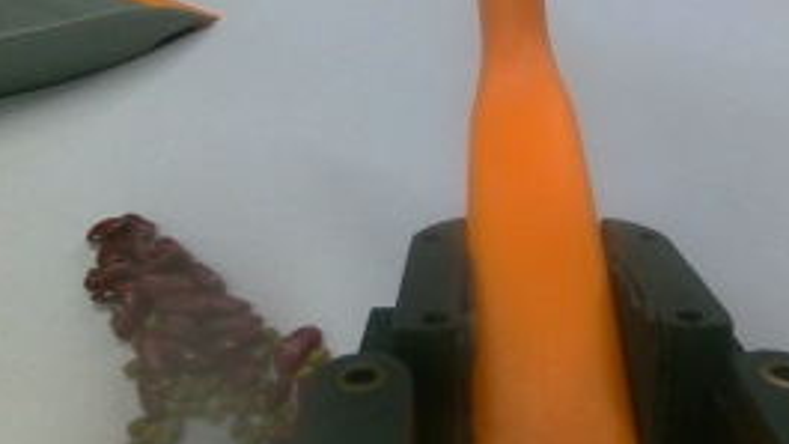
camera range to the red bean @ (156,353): 174 mm
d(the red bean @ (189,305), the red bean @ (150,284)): 15 mm
